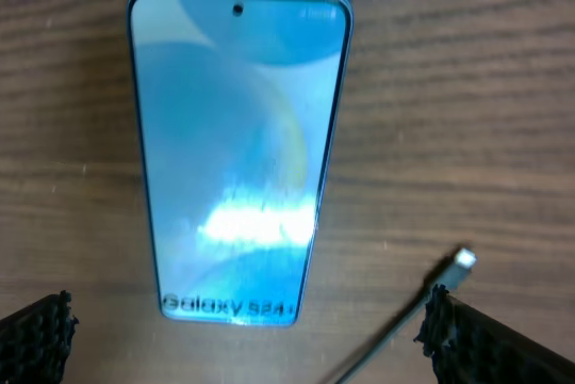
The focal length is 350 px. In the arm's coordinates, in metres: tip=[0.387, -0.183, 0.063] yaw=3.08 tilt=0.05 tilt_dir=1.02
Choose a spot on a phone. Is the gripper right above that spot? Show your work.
Phone: at (240, 60)
Spot straight below the gripper: (239, 201)
Offset right in the image ≈ -0.001 m
Offset up in the image ≈ 0.058 m
Image right, in the arm's axes = (cos(yaw), sin(yaw)) = (cos(3.08), sin(3.08)) = (-0.998, 0.062)
Image up, in the arm's axes = (-sin(yaw), cos(yaw)) = (-0.062, -0.998)
Move = offset right × image right + offset up × image up = -0.001 × (-0.998, 0.062) + 0.058 × (-0.062, -0.998) = (-0.003, -0.058) m
New position = tip + move = (0.387, -0.183) + (-0.003, -0.058) = (0.384, -0.241) m
Distance to move = √((-0.003)² + (-0.058)²) = 0.058 m
Lined up (within 0.02 m)? 0.058 ≥ 0.02, so no
